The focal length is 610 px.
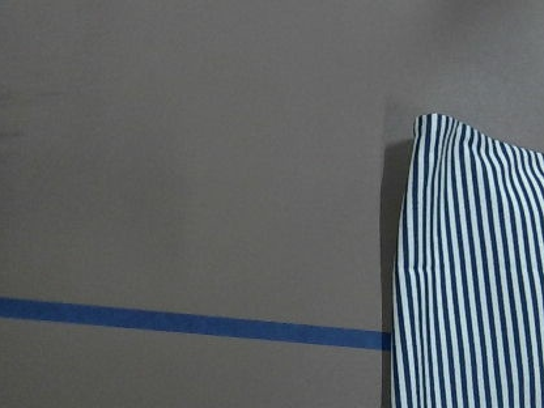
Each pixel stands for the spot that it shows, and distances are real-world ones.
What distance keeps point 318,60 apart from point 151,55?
100 mm

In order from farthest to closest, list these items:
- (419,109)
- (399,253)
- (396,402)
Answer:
(419,109) → (399,253) → (396,402)

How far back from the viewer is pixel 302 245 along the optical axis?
1.125ft

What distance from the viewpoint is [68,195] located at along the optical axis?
1.098ft

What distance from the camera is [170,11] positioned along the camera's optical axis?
14.55 inches

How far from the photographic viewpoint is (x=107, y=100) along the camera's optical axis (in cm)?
35.1

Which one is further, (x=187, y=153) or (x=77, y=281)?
(x=187, y=153)

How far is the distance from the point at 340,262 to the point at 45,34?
0.700 feet

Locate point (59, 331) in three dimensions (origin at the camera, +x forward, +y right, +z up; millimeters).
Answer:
(317, -107, -64)

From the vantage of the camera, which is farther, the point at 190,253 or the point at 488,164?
the point at 488,164

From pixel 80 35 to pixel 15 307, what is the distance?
0.513 feet

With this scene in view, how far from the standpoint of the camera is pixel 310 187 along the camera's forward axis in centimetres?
35.2

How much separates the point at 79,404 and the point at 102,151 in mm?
133

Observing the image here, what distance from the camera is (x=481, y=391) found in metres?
0.33

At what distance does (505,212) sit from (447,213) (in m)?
0.04

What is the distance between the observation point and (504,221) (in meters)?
0.35

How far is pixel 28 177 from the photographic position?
33.5cm

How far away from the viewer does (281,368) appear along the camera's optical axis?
0.32 m

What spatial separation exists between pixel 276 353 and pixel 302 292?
3.6 centimetres

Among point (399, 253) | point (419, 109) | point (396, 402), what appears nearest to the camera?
point (396, 402)

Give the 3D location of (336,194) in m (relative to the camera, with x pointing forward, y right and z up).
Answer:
(0.353, 0.038, 0.006)

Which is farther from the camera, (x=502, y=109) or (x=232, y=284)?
(x=502, y=109)

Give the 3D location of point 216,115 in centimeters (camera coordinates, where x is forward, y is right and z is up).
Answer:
(35.6, -3.2, 5.1)
